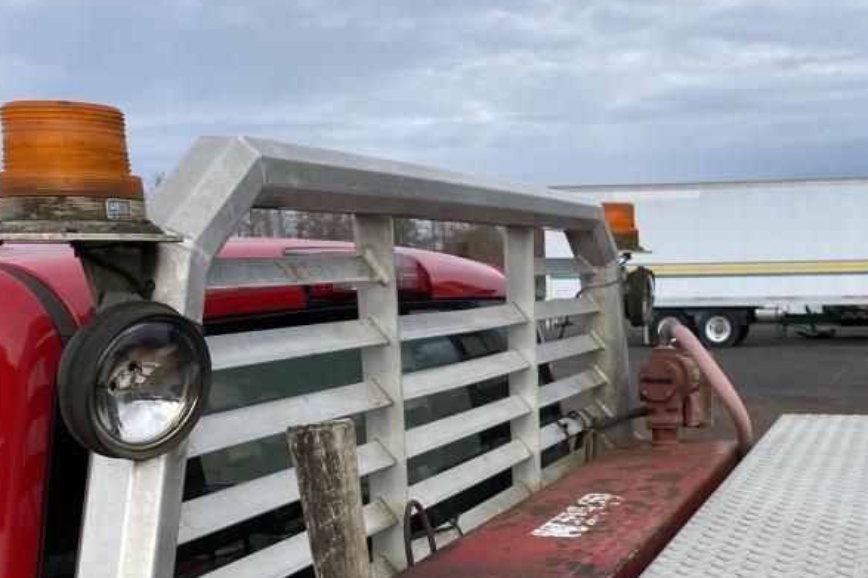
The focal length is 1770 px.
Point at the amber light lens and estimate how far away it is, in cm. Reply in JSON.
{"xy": [64, 151], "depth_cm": 153.0}
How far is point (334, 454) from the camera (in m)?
1.633
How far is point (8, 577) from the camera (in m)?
1.635
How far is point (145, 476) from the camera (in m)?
1.625
